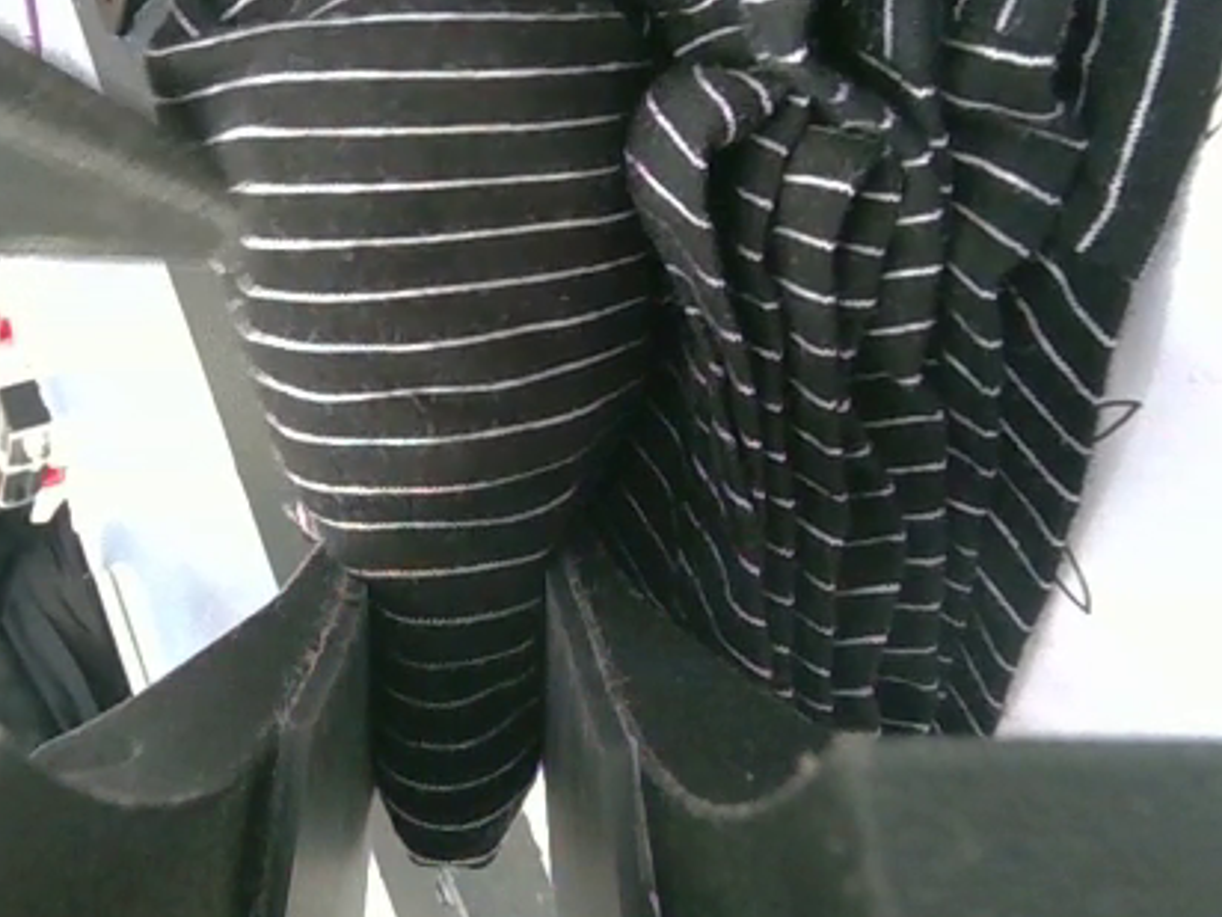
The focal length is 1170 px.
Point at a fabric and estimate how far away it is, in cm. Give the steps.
Location: (707, 173)
Edges: (242, 333), (1216, 84)
Apparent size = √((1216 - 242)² + (333 - 84)²) = 1005 px
Actual size ≈ 8.5 cm
Depth = focal length × actual size / apparent size = 1170 × 8.5 / 1005 = 9.9 cm
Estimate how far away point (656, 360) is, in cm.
12.1
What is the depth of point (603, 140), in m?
0.108
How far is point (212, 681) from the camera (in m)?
0.088
